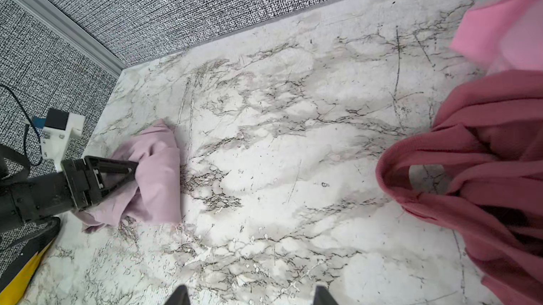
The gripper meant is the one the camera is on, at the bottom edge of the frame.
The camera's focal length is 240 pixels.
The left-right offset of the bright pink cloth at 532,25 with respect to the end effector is 20 centimeters right.
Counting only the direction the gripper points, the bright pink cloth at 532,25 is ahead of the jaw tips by 12 centimeters.
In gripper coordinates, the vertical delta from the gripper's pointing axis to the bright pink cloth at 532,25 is 9 centimeters up.
